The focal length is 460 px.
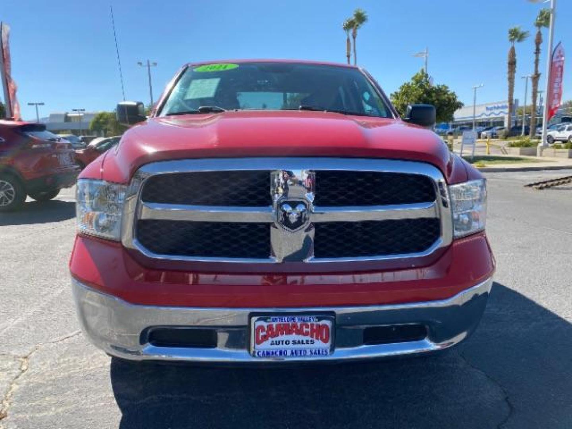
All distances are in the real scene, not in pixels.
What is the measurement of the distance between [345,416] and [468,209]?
1.16 m

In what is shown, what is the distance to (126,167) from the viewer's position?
2000mm

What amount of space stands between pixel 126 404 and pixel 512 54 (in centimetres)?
4888

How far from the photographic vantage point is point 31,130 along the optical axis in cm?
837

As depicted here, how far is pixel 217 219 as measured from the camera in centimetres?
195

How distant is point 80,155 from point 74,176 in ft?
20.2

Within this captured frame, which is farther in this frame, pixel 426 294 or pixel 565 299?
pixel 565 299

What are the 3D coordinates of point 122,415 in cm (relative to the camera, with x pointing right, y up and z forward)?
(-80, -98, 228)

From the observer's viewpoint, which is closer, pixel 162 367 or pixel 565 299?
pixel 162 367

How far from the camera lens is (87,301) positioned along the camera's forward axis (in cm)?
200

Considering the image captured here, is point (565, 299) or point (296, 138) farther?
point (565, 299)

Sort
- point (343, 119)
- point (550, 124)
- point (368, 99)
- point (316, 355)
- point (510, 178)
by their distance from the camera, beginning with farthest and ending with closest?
point (550, 124), point (510, 178), point (368, 99), point (343, 119), point (316, 355)

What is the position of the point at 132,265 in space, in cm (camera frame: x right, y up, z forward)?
(-64, -22, 195)

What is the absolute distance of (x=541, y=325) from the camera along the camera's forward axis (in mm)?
3303

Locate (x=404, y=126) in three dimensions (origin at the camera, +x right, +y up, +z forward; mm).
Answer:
(676, 504, 2650)

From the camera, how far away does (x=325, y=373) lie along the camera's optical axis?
2660 millimetres

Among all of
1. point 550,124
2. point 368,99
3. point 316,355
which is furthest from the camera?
point 550,124

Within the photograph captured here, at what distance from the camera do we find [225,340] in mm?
1910

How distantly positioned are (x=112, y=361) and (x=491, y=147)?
1334 inches

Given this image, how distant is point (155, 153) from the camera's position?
1937 mm

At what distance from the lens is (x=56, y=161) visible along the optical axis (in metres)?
8.45

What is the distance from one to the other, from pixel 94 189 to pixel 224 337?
2.91 feet

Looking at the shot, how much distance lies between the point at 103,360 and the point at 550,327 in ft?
9.91
